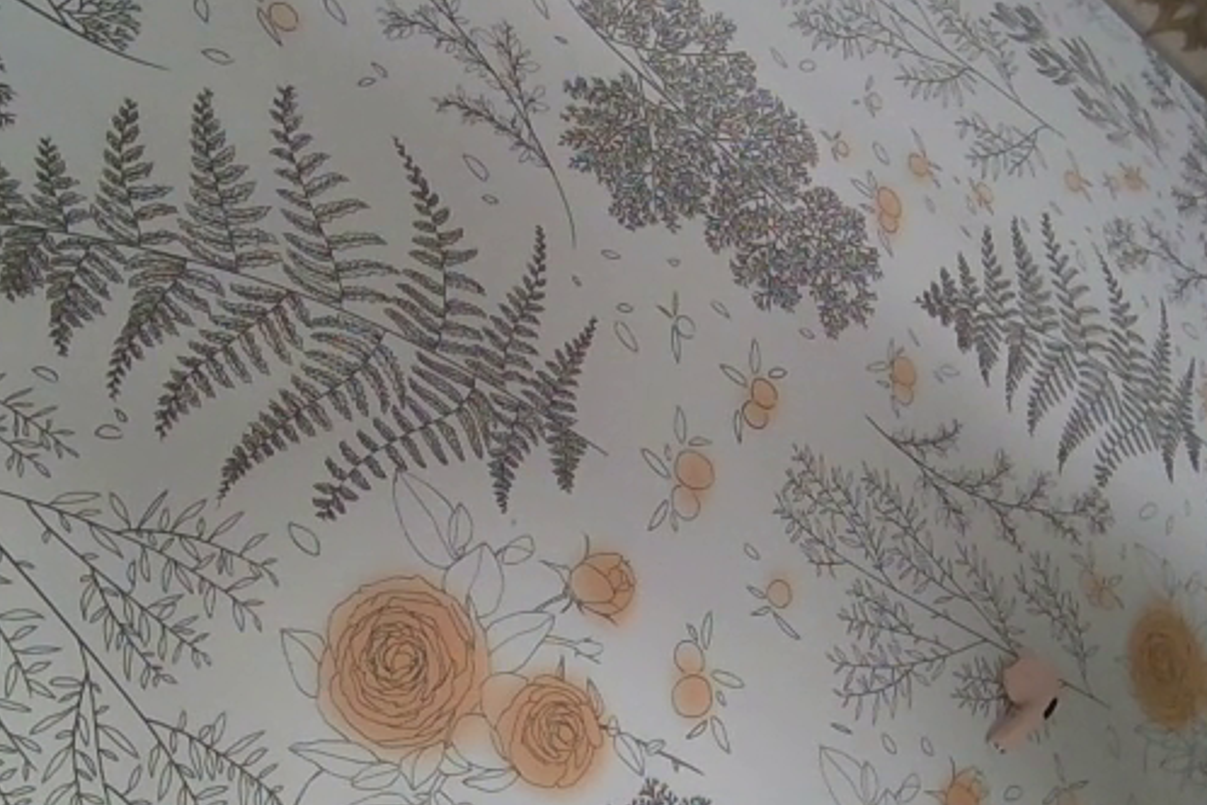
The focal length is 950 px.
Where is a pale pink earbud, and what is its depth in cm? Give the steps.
Location: (1033, 684)
Opposite edges: (1016, 745), (1038, 658)
Size in pixels = sqrt((1038 - 1016)**2 + (745 - 658)**2) = 90 px
Physical size ~ 2.9 cm
Distance = focal length * physical size / size in pixels = 950 * 2.9 / 90 = 30.6 cm
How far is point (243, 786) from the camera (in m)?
0.196
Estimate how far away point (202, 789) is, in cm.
19.2
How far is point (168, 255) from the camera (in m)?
0.208
